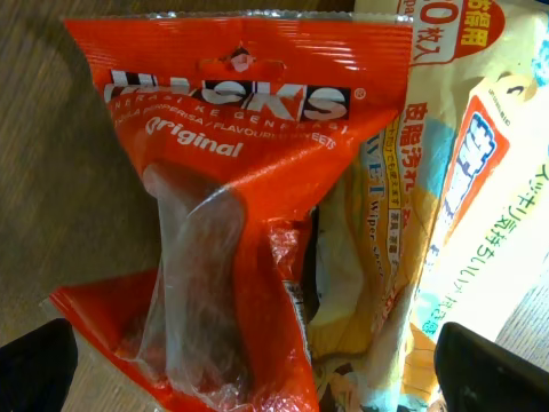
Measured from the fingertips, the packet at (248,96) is 7.7 centimetres away.
